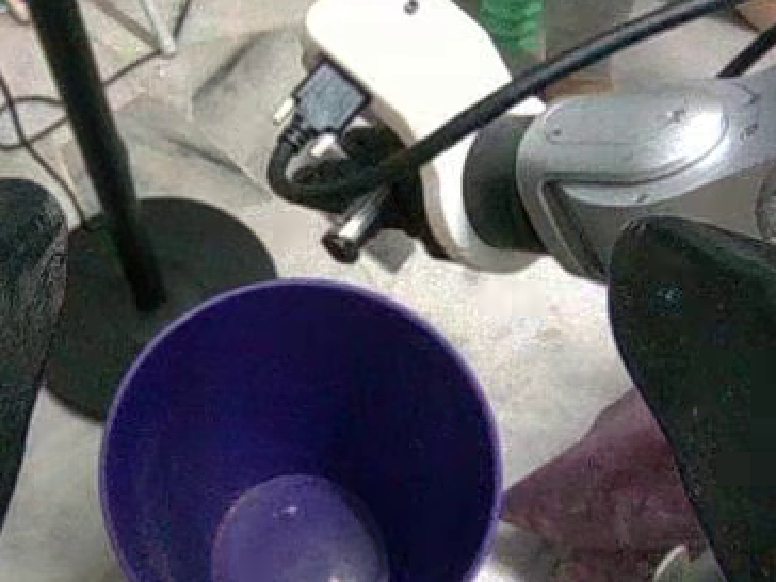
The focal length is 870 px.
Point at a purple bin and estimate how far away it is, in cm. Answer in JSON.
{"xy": [303, 450], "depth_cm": 81.4}
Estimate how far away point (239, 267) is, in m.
0.974
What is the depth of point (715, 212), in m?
0.219
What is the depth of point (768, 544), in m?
0.073
